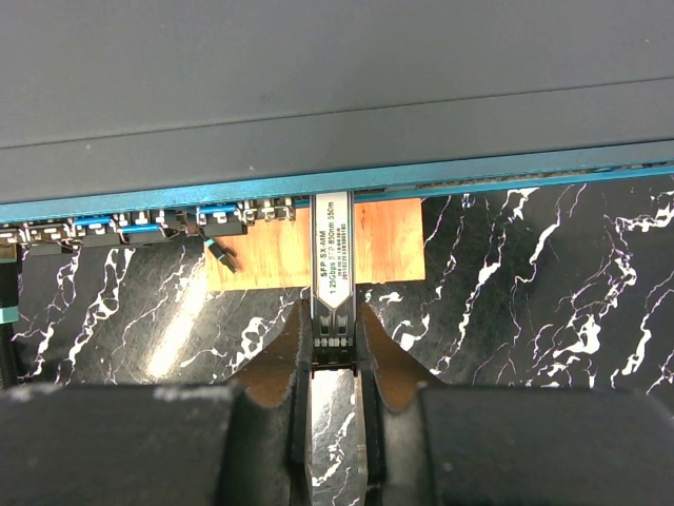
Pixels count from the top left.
Depth estimate for the point at column 56, row 99, please. Answer: It's about 0.114 m away.
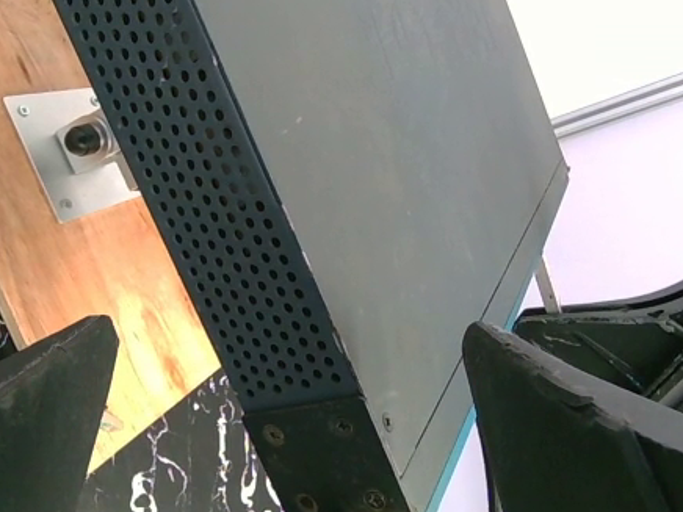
Depth estimate for the point at column 99, row 504, please. Answer: It's about 0.425 m away.
